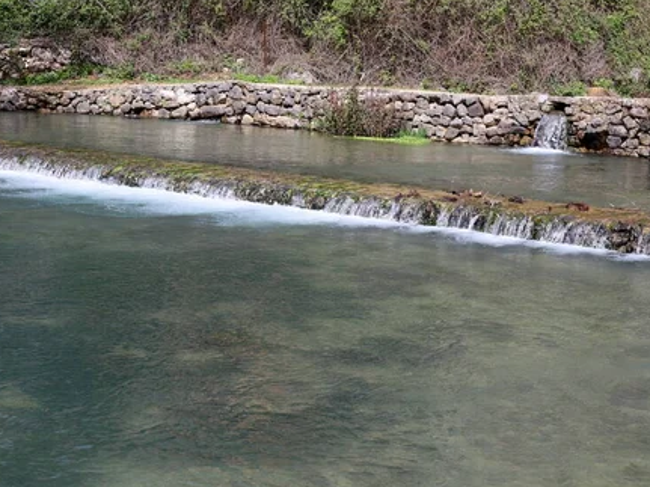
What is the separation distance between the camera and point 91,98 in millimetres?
21028

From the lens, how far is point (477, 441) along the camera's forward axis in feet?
16.8

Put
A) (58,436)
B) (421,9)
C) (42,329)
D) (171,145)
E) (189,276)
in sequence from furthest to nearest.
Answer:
(421,9) → (171,145) → (189,276) → (42,329) → (58,436)

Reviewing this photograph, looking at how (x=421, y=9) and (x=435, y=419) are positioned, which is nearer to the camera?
(x=435, y=419)

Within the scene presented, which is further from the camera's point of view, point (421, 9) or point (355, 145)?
point (421, 9)

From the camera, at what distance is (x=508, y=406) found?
5.59 meters

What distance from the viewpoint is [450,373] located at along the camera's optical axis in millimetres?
6083

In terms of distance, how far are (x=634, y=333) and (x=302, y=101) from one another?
1277 cm

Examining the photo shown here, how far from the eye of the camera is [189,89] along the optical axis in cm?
2063

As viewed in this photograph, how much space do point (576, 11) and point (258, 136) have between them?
6.14 m

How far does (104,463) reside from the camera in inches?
187

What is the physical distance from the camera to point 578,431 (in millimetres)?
5276

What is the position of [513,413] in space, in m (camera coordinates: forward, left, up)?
(5.49, -0.91, -0.82)

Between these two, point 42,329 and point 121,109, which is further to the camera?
point 121,109

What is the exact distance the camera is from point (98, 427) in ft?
16.9

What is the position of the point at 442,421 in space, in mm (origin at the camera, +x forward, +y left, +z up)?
(5351, -553, -836)

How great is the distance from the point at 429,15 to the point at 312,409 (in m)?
16.0

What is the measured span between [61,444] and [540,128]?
1343 cm

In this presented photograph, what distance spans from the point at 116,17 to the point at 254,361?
18025 millimetres

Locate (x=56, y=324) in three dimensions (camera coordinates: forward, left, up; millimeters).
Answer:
(6829, 1604, -487)

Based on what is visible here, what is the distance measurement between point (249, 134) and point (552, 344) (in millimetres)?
11624

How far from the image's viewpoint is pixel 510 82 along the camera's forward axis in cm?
1922

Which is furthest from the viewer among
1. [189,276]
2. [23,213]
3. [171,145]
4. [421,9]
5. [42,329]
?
[421,9]
